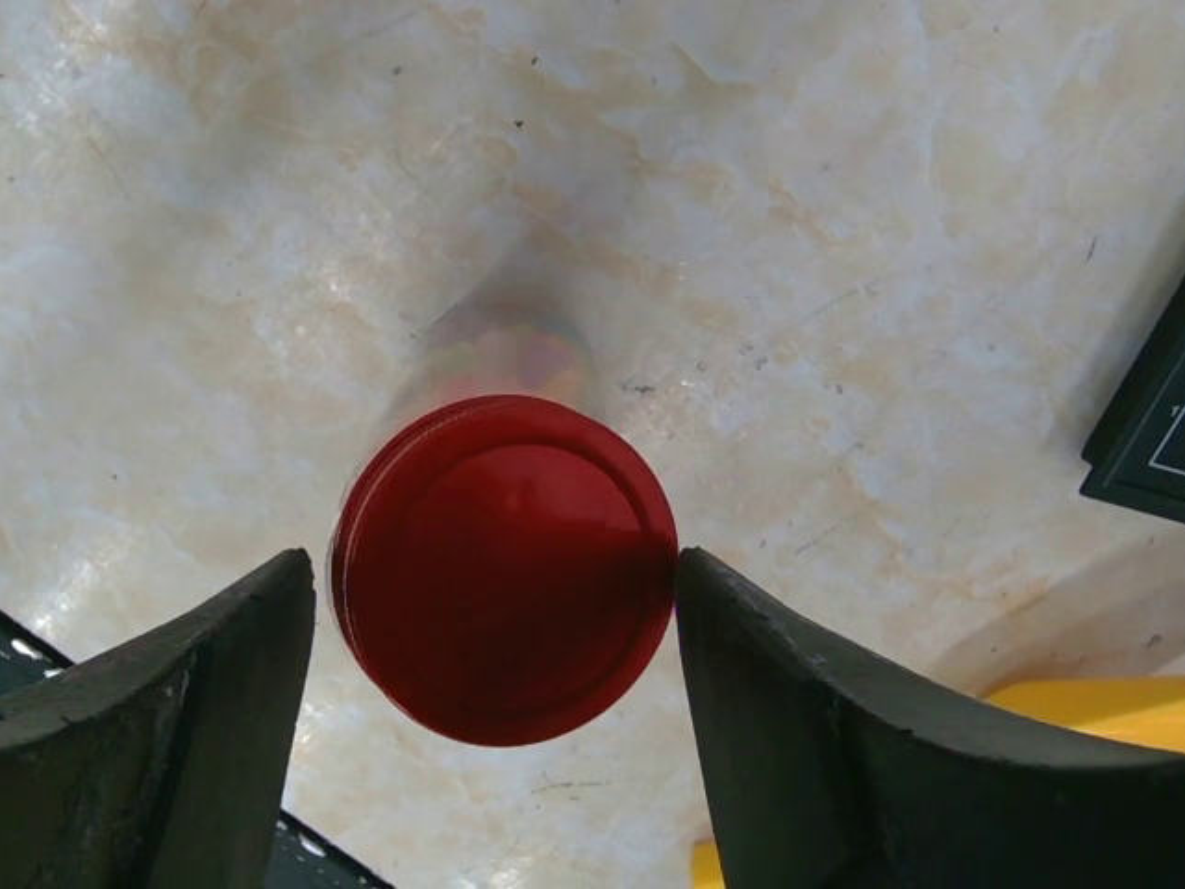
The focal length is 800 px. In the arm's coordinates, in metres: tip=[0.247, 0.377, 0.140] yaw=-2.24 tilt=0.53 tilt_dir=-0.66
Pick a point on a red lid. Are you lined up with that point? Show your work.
Red lid: at (502, 547)
Where the gripper would land: (495, 560)
Gap right in the picture ≈ 0.001 m
Gap up in the picture ≈ 0.006 m
Picture right, in the arm's axes = (cos(yaw), sin(yaw)) = (cos(-2.24), sin(-2.24)) = (-0.620, -0.784)
Picture up, in the arm's axes = (-sin(yaw), cos(yaw)) = (0.784, -0.620)
Move = gap right × picture right + gap up × picture up = 0.001 × (-0.620, -0.784) + 0.006 × (0.784, -0.620) = (0.004, -0.005) m
Goal = tip + move = (0.247, 0.377) + (0.004, -0.005) = (0.251, 0.372) m
Distance to move = √(0.004² + (-0.005)²) = 0.006 m
Lined up (within 0.02 m)? 0.006 < 0.02, so yes
